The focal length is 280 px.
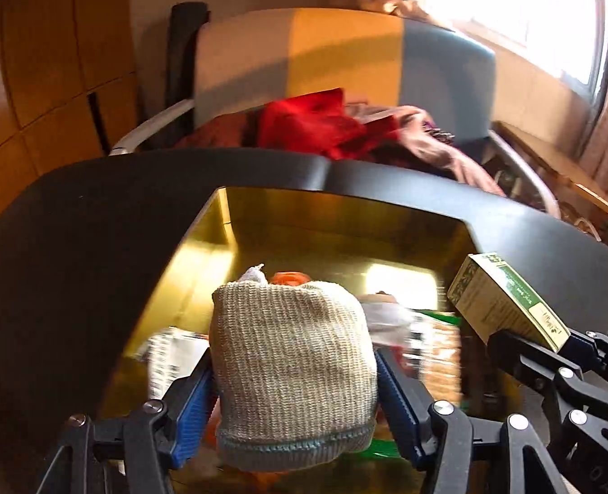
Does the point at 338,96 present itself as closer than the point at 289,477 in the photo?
No

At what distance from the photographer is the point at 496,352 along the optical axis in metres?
0.104

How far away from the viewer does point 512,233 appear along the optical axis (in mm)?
358

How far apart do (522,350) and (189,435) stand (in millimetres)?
138

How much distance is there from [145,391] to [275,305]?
0.153 m

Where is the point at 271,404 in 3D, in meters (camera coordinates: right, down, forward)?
(-0.010, 0.051, 0.080)

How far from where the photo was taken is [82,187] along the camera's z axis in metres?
0.437

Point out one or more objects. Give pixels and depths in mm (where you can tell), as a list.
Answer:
- armchair (348, 66): 787 mm
- cracker pack (441, 355)
- gold-lined box (339, 233): 307 mm

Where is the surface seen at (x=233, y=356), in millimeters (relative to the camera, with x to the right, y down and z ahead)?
(-24, 37, 87)

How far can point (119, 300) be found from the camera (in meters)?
0.244

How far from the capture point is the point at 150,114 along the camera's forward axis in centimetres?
122.8

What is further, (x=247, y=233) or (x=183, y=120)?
(x=183, y=120)

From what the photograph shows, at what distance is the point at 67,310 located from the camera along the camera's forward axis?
9.01 inches

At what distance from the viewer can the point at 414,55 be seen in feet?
2.382

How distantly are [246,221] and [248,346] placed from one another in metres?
0.235

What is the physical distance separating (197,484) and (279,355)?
0.147 meters

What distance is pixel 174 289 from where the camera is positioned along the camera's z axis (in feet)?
0.684

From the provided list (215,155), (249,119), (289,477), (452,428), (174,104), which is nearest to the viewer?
(452,428)
